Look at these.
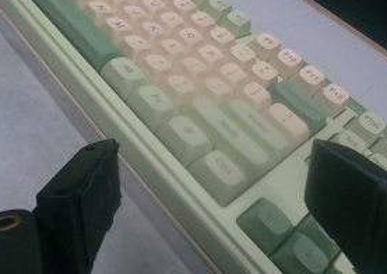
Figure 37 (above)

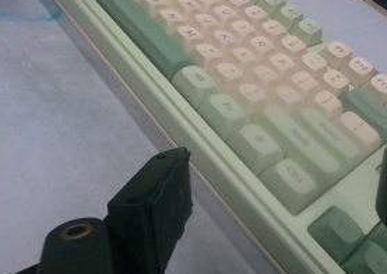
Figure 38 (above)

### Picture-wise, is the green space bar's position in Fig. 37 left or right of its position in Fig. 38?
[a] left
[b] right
[a] left

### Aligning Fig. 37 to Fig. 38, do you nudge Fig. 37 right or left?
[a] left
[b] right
[b] right

